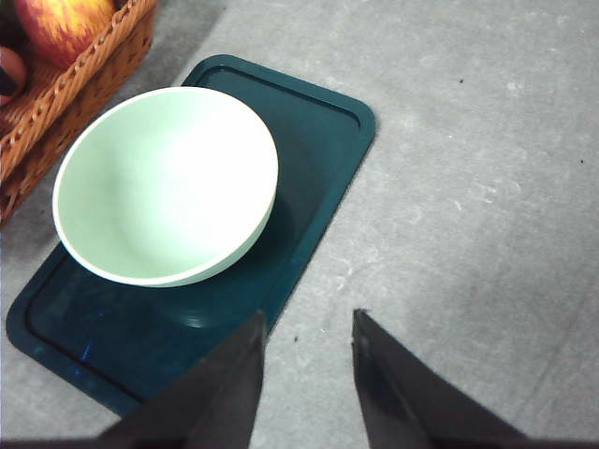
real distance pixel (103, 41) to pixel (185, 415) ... 0.31 m
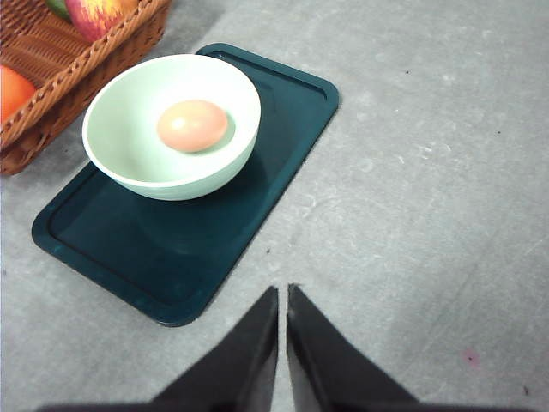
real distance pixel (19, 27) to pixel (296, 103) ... 0.33 m
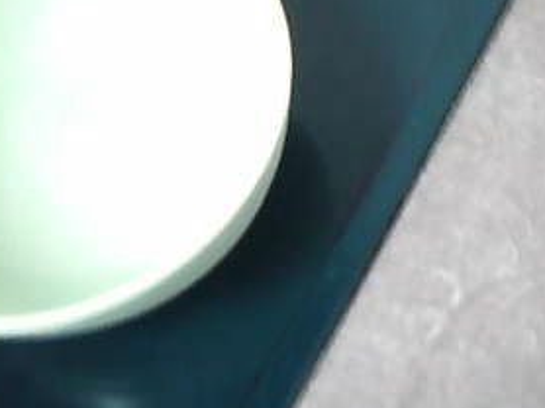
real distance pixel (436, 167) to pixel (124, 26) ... 0.11 m
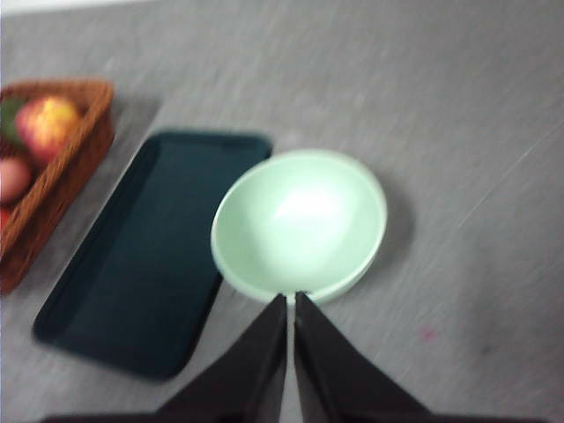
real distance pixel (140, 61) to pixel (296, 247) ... 0.42 m
